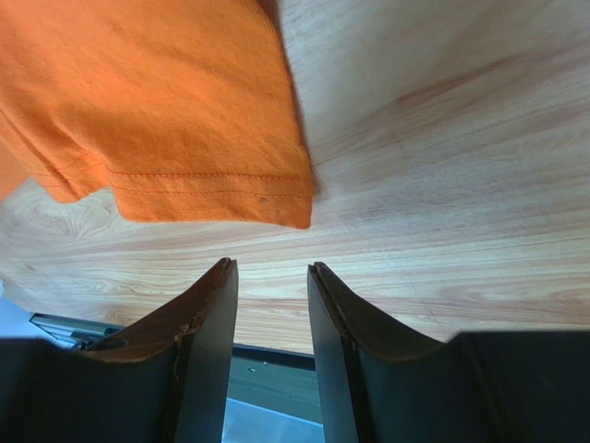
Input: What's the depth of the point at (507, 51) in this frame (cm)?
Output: 9.0 cm
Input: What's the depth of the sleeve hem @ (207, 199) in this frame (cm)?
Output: 15.9 cm
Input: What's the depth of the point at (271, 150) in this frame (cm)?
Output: 13.9 cm
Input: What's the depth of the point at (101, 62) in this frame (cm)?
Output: 12.9 cm
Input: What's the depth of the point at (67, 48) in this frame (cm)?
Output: 13.0 cm
